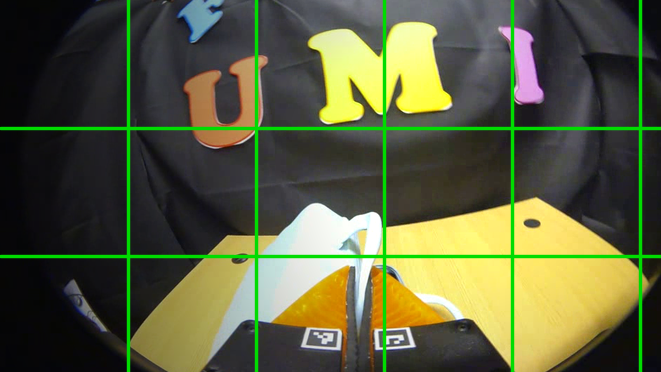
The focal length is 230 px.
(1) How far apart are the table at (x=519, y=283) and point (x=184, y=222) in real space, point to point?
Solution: 100.4 cm.
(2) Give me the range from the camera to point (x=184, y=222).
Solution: 71.5 cm.
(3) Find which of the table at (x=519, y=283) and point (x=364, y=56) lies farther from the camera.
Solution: Point (x=364, y=56).
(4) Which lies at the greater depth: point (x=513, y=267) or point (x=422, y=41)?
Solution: Point (x=422, y=41).
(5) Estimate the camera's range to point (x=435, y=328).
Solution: 5.9 cm.
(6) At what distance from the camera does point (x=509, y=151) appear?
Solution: 48.7 cm.
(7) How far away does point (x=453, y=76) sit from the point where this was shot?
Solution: 45.3 cm.
